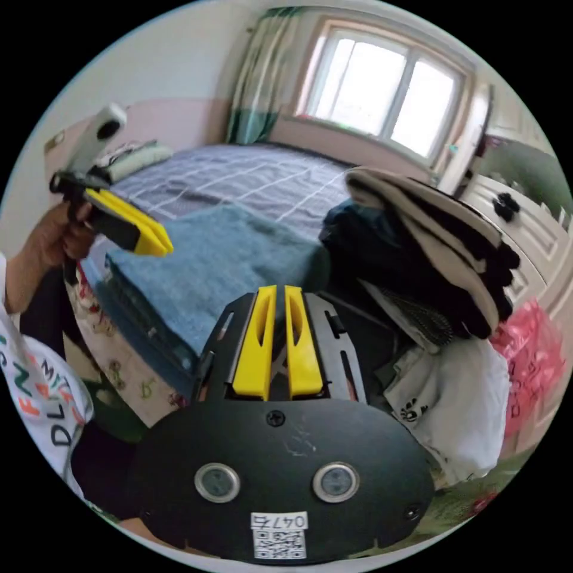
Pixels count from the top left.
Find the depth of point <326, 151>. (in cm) around 128.0 cm
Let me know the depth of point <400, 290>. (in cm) around 20.0 cm
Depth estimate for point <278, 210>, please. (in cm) around 45.9 cm
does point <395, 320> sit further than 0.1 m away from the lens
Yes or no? yes
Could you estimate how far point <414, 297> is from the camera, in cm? around 18.9 cm
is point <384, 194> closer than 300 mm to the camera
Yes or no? yes
